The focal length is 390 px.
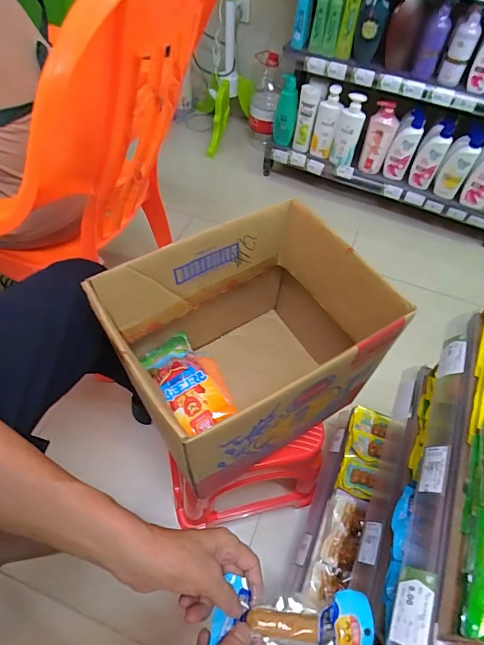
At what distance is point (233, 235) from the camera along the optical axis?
573 millimetres

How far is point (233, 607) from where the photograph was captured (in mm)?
388

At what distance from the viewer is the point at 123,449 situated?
3.331ft

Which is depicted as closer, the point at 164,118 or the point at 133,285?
the point at 133,285

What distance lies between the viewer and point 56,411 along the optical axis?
3.271 ft

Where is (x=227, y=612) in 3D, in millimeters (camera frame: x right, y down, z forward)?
(-14, 293, 385)

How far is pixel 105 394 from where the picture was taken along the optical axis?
1.032 m

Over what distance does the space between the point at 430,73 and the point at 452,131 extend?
203mm

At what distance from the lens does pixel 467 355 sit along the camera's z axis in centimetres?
53.6

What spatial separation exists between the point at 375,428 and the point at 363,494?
0.480 feet

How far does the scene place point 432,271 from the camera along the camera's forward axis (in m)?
1.484

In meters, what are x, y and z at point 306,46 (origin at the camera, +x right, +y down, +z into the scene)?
(0.216, -0.924, 1.339)

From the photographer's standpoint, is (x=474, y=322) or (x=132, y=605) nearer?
(x=474, y=322)

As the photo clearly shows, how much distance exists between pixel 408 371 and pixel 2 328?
668 mm

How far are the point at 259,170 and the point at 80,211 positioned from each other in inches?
41.26

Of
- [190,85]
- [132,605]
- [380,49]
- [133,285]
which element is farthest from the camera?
[190,85]

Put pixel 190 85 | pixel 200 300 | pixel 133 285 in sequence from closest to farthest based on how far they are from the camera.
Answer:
pixel 133 285
pixel 200 300
pixel 190 85

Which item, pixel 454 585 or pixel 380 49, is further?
pixel 380 49

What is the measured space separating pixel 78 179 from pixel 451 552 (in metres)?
0.658

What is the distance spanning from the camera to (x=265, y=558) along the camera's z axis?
2.929ft

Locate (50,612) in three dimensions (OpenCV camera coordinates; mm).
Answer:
(-400, 608, 803)

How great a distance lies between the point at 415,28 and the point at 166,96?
1.075 metres

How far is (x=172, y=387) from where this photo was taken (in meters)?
0.621
